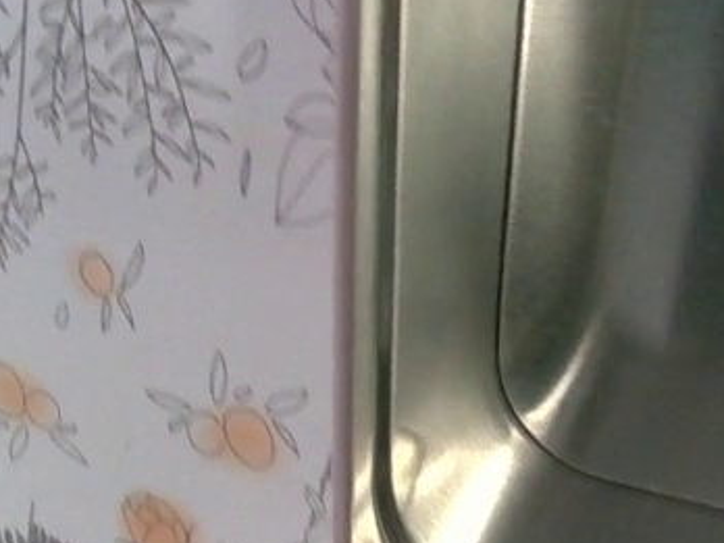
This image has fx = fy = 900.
Along the viewing direction, how far away is the point at (269, 500)? Measure in mm.

Around 180 millimetres.

What is the direct line distance between the point at (269, 500) and the point at (109, 213)? Measure in mm.

Around 62 millimetres.

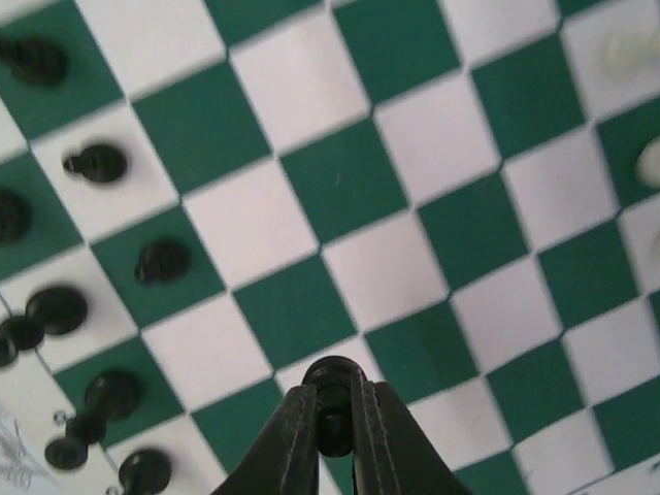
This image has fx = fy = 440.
Along the viewing direction, how far away is the point at (299, 188)? Measure in mm.

Around 159 millimetres.

What is the direct line distance between the point at (578, 172) and the point at (299, 188)? Measure in mm.

Around 105 millimetres.

